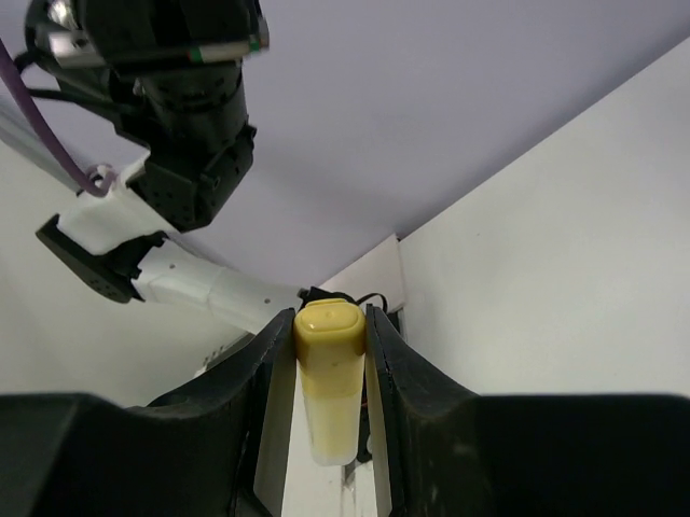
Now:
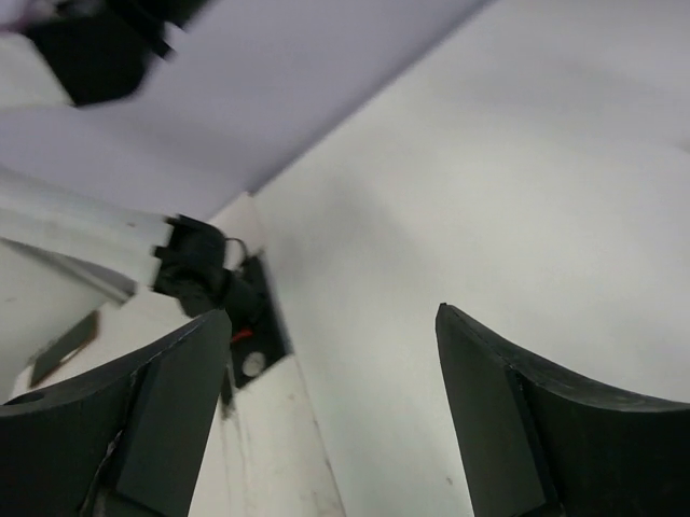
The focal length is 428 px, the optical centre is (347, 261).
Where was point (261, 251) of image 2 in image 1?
[400, 308]
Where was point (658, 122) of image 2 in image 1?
out of view
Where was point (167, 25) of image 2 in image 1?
moved
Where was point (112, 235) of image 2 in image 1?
[256, 303]
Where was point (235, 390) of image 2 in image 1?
[357, 463]
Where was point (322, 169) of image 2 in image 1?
[476, 222]
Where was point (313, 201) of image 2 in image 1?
[461, 260]
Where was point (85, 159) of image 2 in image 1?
[254, 201]
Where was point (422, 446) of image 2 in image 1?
out of view
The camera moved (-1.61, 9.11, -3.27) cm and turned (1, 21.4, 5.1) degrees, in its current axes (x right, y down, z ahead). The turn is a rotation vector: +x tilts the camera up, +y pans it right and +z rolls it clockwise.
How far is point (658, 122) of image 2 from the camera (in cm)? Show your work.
In image 1: out of view, so can't triangulate
Depth by eye ≈ 37.9 cm
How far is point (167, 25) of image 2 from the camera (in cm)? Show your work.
In image 1: it moved, so can't triangulate
Depth by eye ≈ 27.9 cm
